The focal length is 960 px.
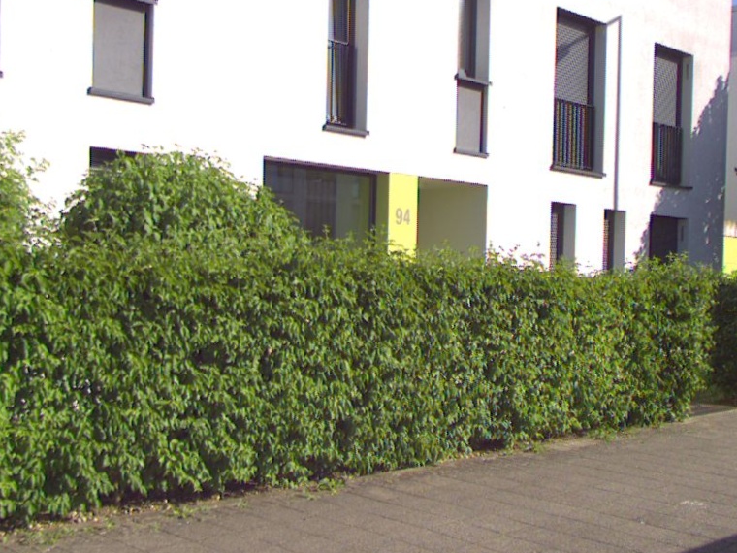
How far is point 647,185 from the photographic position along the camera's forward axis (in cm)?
1672

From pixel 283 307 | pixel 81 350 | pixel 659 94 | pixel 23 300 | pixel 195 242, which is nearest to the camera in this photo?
pixel 23 300

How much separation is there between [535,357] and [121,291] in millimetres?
3932

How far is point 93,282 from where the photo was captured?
5.12 metres

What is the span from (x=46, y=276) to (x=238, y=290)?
127 cm

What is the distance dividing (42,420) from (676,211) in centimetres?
1494

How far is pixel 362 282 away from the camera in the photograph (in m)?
6.58

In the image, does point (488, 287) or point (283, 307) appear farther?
point (488, 287)

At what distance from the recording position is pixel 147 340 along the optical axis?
533 centimetres

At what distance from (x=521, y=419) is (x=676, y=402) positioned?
2.60 meters

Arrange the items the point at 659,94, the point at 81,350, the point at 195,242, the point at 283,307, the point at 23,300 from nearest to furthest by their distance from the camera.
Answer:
1. the point at 23,300
2. the point at 81,350
3. the point at 283,307
4. the point at 195,242
5. the point at 659,94

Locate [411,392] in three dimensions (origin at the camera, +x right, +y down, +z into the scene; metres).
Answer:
(0.30, 0.80, 6.94)

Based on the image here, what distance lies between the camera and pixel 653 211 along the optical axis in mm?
16857

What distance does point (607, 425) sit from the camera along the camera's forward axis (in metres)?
9.05

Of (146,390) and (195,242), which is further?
(195,242)

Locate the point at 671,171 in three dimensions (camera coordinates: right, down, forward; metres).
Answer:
(5.34, -1.80, 17.72)

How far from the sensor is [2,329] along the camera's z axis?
473 centimetres

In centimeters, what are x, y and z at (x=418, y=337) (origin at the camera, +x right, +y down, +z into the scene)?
(34, 42, 691)

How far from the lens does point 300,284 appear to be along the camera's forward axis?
6.03m

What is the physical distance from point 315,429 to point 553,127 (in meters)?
9.45

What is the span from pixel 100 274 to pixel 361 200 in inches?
301

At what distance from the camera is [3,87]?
8422mm

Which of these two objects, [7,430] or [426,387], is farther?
[426,387]
